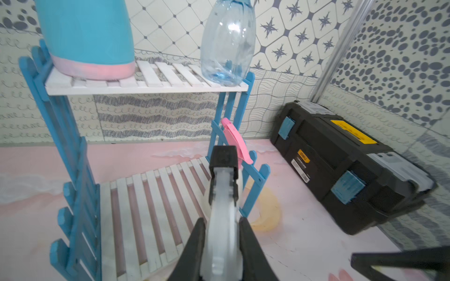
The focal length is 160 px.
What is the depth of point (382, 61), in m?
0.496
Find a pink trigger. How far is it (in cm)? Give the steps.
Pixel: (235, 139)
Opposite edges: (224, 117), (245, 162)
Size in the image = √((245 − 224)² + (162 − 117)²) = 50 px
Actual size ≈ 8.7 cm
Distance = focal length × actual size / size in the image = 160 × 8.7 / 50 = 27.8 cm
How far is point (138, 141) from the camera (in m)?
0.547
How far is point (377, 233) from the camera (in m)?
0.441
